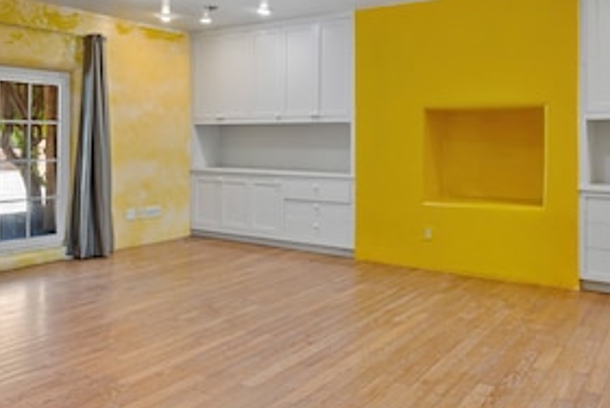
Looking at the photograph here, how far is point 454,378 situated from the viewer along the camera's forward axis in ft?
10.3

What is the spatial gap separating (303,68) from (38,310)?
346 cm

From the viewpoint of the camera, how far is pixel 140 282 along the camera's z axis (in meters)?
5.08

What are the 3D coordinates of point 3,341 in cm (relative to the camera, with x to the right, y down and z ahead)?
(-180, 80, 367)

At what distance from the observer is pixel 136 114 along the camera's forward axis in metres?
6.48

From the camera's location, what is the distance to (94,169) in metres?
5.92

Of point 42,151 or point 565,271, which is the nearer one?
point 565,271

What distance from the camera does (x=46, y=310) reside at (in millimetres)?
4300

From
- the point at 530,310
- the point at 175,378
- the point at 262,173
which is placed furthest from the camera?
the point at 262,173

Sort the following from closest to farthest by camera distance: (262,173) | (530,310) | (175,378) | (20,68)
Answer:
(175,378) → (530,310) → (20,68) → (262,173)

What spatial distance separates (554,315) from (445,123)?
7.51 ft

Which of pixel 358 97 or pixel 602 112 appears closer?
pixel 602 112

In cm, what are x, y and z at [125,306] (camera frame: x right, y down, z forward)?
(-130, 71, 439)

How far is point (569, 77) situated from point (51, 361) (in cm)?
419

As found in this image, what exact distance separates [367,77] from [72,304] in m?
3.31

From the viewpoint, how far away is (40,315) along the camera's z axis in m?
4.20

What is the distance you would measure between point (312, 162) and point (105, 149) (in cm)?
227

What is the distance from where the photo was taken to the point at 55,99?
5.81 m

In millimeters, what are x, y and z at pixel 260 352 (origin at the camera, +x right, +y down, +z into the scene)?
(-255, 817, 3482)

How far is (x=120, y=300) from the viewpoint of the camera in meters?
4.57

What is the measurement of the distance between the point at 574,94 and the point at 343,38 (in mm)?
2310

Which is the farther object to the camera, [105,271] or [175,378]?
[105,271]

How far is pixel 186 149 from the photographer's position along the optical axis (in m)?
7.15
